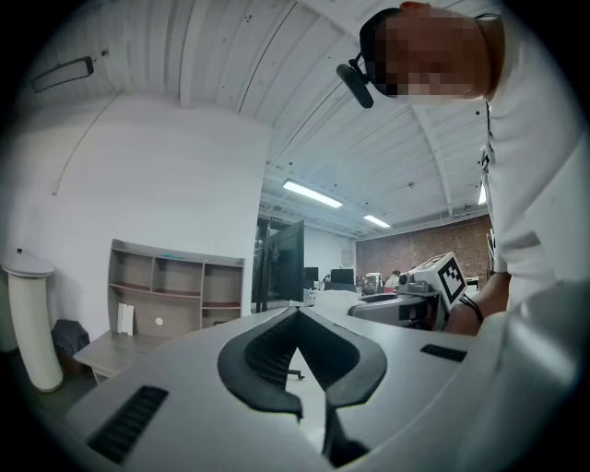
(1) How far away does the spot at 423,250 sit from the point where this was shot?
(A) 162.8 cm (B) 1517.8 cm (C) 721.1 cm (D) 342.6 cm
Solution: (D) 342.6 cm
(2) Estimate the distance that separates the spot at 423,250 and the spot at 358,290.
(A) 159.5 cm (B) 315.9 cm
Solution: (B) 315.9 cm
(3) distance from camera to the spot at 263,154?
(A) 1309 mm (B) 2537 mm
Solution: (A) 1309 mm
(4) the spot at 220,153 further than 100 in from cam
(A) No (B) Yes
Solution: (A) No
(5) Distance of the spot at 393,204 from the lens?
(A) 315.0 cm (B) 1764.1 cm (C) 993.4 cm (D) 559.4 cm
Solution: (A) 315.0 cm
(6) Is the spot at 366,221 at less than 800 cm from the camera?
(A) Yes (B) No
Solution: (A) Yes
